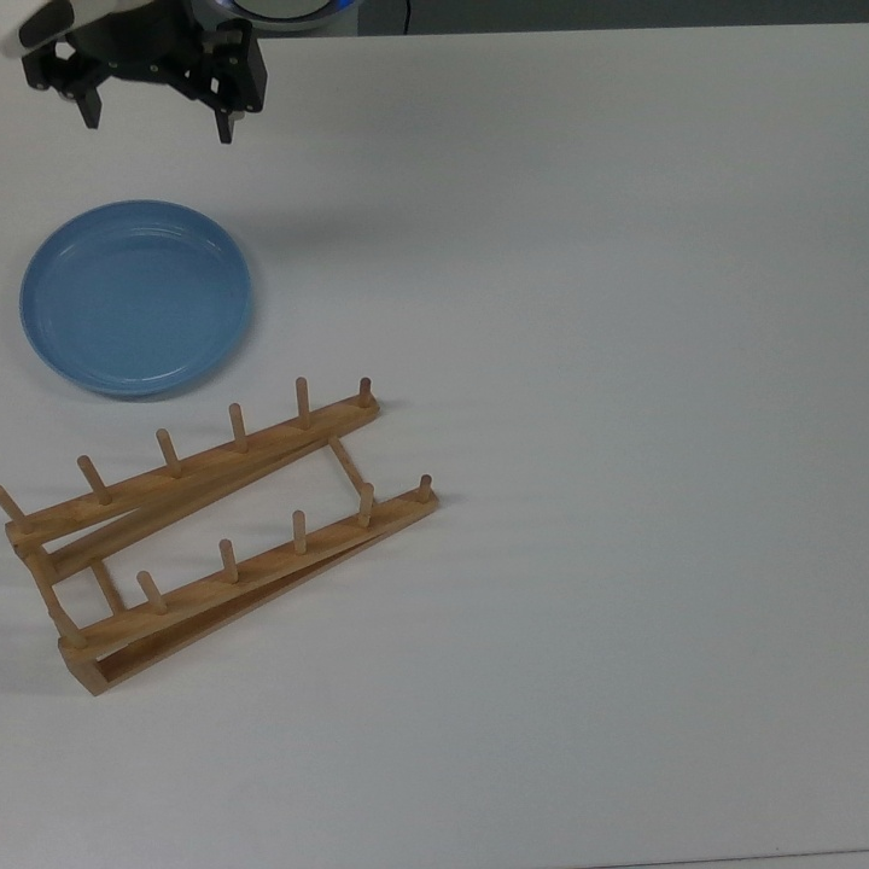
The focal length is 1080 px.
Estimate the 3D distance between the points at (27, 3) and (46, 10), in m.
0.012
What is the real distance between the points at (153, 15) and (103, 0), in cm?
4.2
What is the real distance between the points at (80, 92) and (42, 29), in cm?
14.6
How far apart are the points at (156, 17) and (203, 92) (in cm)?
8.4
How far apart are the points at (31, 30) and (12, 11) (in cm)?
1.6
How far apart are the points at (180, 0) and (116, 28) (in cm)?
4.3
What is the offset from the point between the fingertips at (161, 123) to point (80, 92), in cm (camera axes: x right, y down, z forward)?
-4.4, -0.7, -4.5
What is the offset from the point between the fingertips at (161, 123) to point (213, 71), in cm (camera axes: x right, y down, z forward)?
4.4, -1.9, -5.1
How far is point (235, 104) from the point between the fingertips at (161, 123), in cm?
7.3
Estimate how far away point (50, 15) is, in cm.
55.4
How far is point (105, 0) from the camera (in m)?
0.561
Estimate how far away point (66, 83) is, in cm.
69.7
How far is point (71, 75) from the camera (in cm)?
70.2
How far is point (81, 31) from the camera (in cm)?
60.9
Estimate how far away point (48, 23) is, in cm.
55.8
